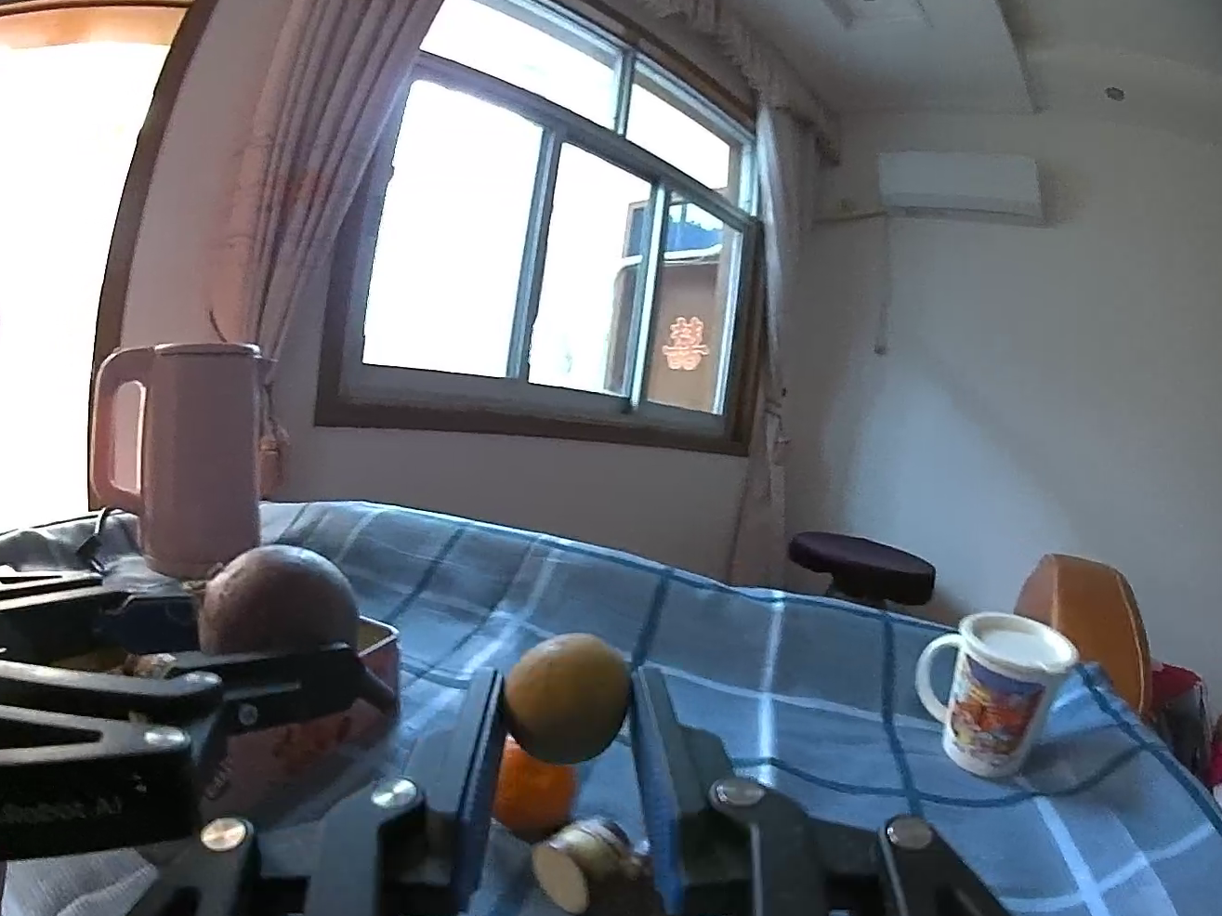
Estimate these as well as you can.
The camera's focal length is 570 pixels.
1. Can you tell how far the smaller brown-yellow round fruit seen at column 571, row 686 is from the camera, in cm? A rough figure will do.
11 centimetres.
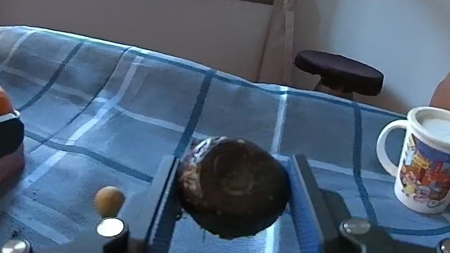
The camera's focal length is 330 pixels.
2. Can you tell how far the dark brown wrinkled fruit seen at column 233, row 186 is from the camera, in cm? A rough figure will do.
10 centimetres.
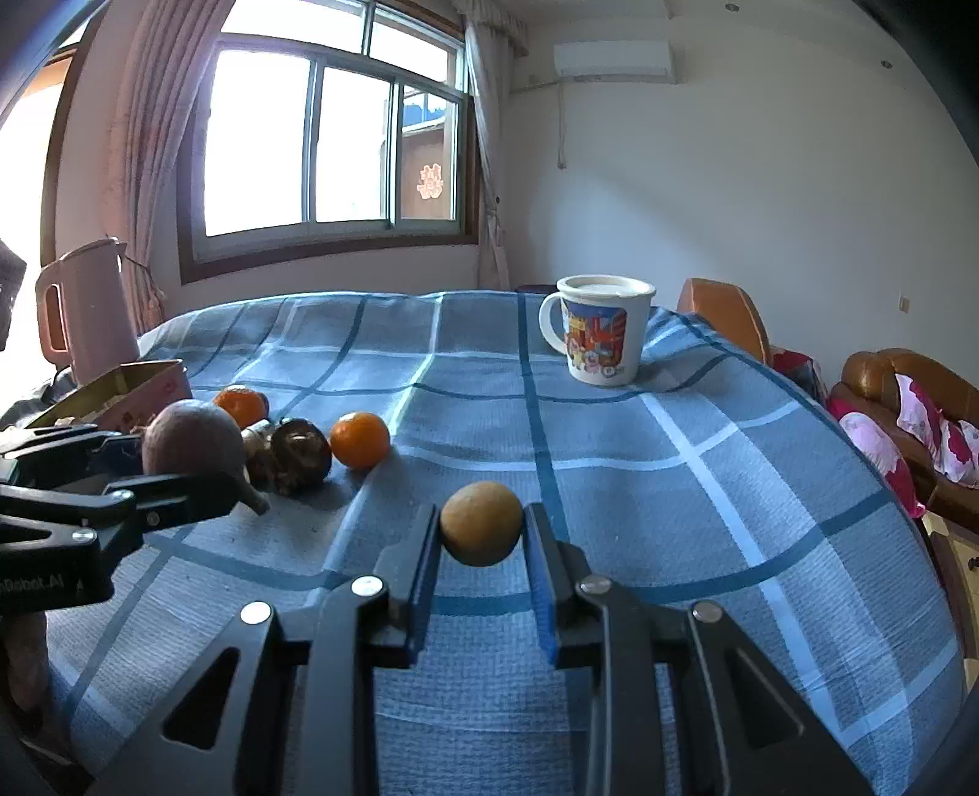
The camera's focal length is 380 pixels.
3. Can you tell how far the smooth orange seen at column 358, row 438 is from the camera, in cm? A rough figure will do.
21 centimetres.
